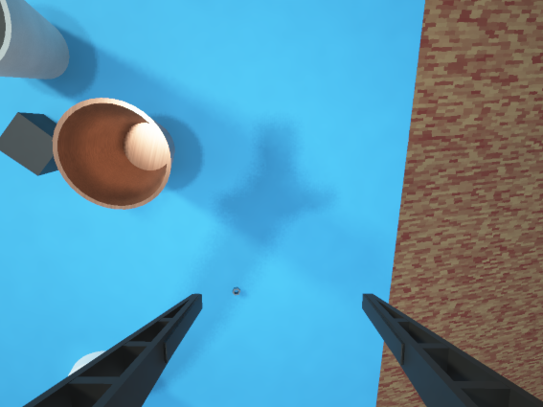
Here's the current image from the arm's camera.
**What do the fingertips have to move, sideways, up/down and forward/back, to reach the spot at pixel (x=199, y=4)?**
left by 0.08m; up by 0.22m; forward by 0.17m

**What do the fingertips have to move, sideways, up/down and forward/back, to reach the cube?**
left by 0.22m; up by 0.09m; forward by 0.12m

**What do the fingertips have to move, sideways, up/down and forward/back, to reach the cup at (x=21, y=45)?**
left by 0.17m; up by 0.15m; forward by 0.07m

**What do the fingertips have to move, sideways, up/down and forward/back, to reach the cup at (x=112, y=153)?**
left by 0.16m; up by 0.08m; forward by 0.15m

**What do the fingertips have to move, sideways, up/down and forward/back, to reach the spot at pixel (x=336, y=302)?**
right by 0.09m; down by 0.12m; forward by 0.27m

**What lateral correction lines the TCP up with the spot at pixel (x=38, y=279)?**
left by 0.28m

